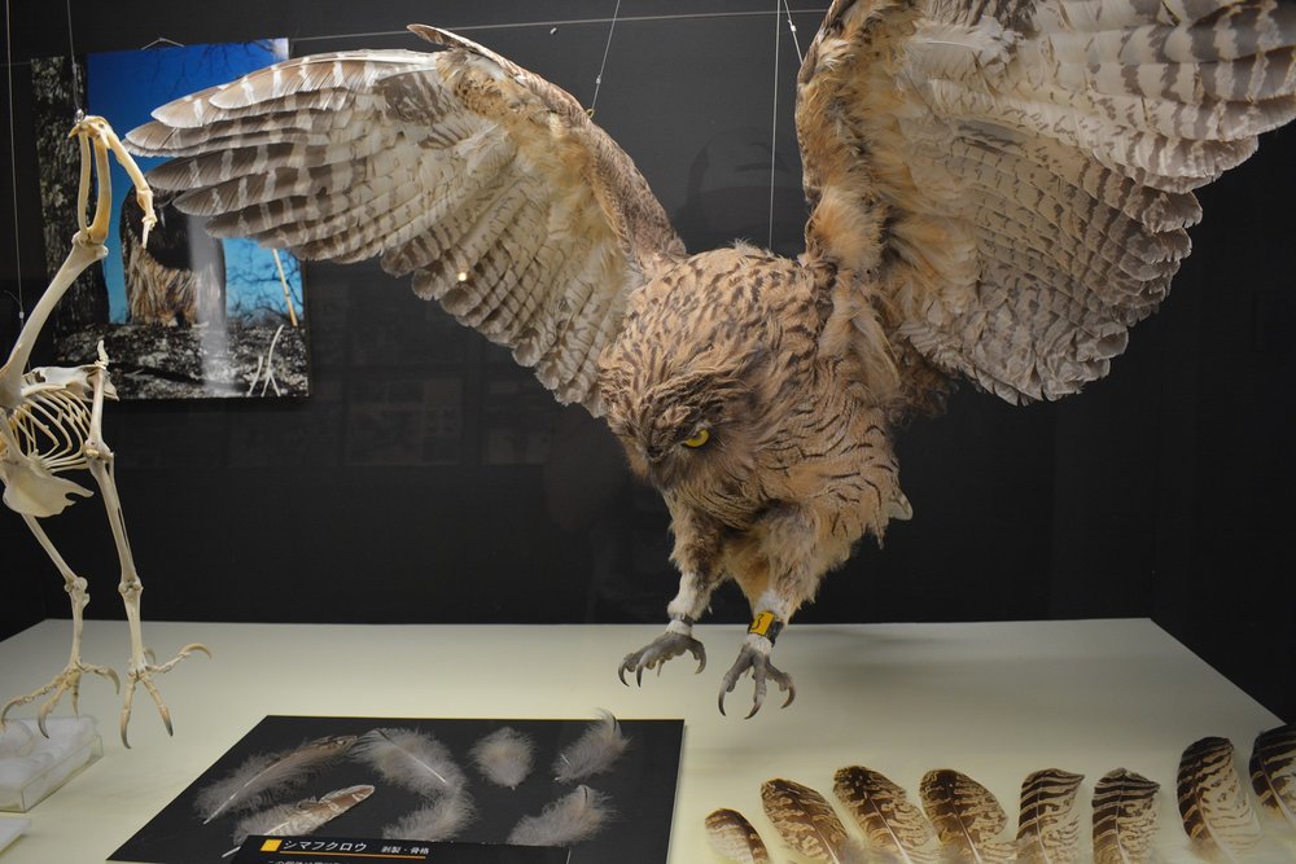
Estimate how far from the lens the framed picture on wall seen at column 180, row 267 is.
1) 184 centimeters
2) 112 centimeters
Answer:
1) 184 centimeters
The framed picture on wall seen at column 180, row 267 to pixel column 881, row 678, how far?
1) 246 centimeters
2) 124 centimeters
3) 63 centimeters
4) 32 centimeters
Answer:
2) 124 centimeters
Compute the depth of pixel column 402, row 560 in camera coordinates.
1) 201 centimeters
2) 370 centimeters
Answer:
1) 201 centimeters
What is the distance between the camera and pixel column 1069, row 561?
1) 512 centimeters
2) 314 centimeters
3) 193 centimeters
4) 118 centimeters
Answer:
3) 193 centimeters
Find the depth of pixel column 937, row 676.
1) 190 centimeters
2) 129 centimeters
3) 87 centimeters
Answer:
1) 190 centimeters
